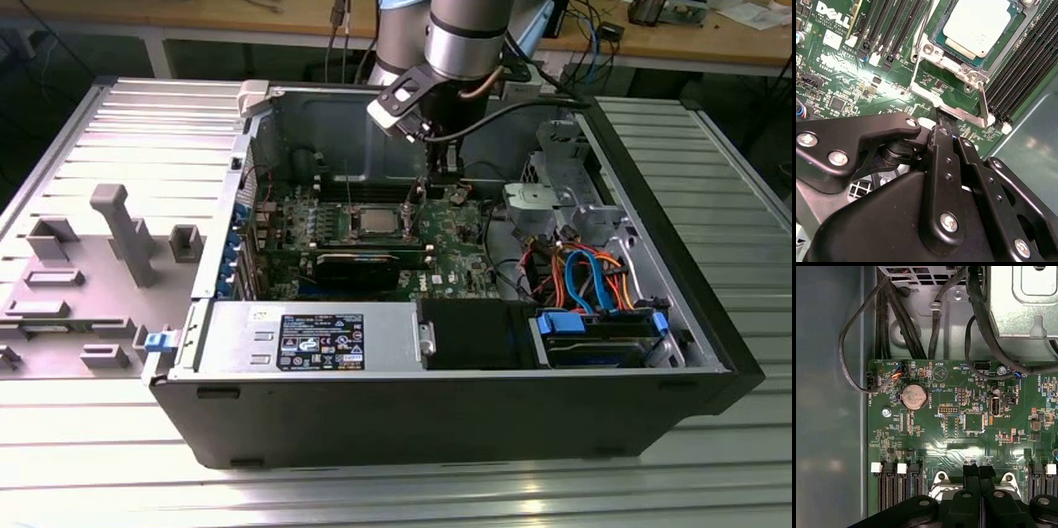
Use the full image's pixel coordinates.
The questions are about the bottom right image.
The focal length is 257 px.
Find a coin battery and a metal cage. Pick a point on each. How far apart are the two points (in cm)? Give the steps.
Coin battery: pixel (914, 397), depth ≈ 20.6 cm
Metal cage: pixel (1034, 276), depth ≈ 12.5 cm
Offset in the image plane ≈ 9.9 cm
Depth offset = 20.6 − 12.5 = 8.1 cm
Straight-line distance = √(offset in the image plane² + depth offset²) = √(9.9² + 8.1²) = 12.8 cm
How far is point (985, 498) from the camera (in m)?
0.109
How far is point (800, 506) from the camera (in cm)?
13.3
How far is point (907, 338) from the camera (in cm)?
21.9
